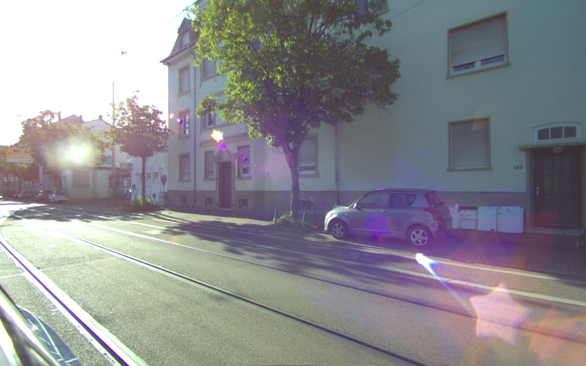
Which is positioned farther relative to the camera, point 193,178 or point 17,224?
point 193,178

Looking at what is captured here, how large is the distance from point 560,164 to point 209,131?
1665 cm

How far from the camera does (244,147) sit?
1734 cm

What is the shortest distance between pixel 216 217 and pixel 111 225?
510 centimetres

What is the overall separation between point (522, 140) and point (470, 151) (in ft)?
4.73

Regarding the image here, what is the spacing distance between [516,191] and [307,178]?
317 inches

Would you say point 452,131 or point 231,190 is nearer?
point 452,131

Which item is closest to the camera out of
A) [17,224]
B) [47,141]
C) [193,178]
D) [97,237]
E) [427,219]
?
[427,219]

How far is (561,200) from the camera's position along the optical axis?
9.01 metres

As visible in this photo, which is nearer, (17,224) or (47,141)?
(17,224)

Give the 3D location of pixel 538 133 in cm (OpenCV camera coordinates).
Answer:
(737, -139, 899)

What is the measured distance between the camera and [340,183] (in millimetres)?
13459

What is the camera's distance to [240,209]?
57.8 feet

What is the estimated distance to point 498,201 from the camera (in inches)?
378

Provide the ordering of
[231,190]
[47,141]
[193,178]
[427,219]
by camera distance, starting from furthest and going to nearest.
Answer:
[47,141], [193,178], [231,190], [427,219]

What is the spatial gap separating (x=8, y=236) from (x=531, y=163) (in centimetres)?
1681

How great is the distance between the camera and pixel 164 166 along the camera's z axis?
24265 millimetres

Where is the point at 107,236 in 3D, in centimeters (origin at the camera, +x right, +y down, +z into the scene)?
(-589, 173, 991)

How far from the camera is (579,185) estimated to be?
28.9ft

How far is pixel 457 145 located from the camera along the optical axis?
10536mm

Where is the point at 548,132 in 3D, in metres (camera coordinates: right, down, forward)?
(7.55, -1.39, 8.85)

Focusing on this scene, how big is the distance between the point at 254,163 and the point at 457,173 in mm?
9990

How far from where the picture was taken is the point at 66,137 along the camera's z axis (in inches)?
1203
